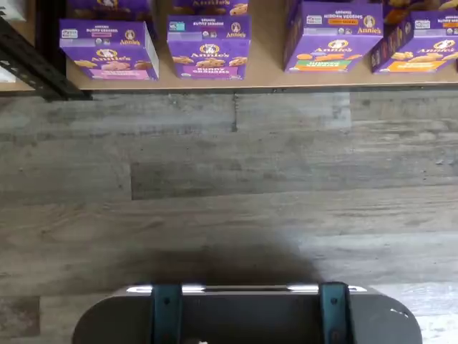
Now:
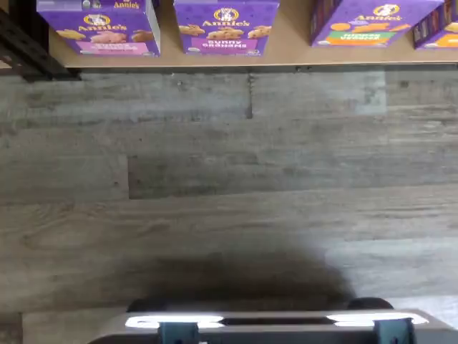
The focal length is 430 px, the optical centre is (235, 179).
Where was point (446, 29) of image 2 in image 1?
[392, 57]
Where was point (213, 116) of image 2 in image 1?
[203, 129]
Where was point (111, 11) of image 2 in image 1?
[118, 47]
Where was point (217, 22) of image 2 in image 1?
[203, 54]
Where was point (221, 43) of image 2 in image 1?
[208, 70]
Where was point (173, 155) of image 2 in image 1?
[169, 162]
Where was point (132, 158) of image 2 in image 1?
[135, 164]
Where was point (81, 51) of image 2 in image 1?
[93, 76]
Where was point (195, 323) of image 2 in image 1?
[180, 285]
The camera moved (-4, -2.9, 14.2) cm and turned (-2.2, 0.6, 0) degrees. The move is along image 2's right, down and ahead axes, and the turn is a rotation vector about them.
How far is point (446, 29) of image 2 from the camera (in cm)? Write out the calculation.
Same point in image 1: (392, 57)
Lens distortion: small
Corrected for the turn = (392, 57) rotated by (2.2, -0.6, 0) degrees = (389, 39)
Parallax in x = 389 − 446 = -57 px
Pixels from centre = 389 − 235 = 154 px
Depth = (focal length × move right − pixels from centre × move ahead) / parallax = (430 × (-4) − 154 × 14.2) / (-57) = (-1720 − 2186.8) / (-57) = -3906.8 / (-57) = 68.5 cm
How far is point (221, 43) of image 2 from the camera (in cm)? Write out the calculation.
Same point in image 1: (208, 70)
Lens distortion: small
Corrected for the turn = (208, 70) rotated by (2.2, -0.6, 0) degrees = (203, 52)
Parallax in x = 203 − 221 = -18 px
Pixels from centre = 203 − 235 = -32 px
Depth = (focal length × move right − pixels from centre × move ahead) / parallax = (430 × (-4) − (-32) × 14.2) / (-18) = (-1720 − (-454.4)) / (-18) = -1265.6 / (-18) = 70.3 cm
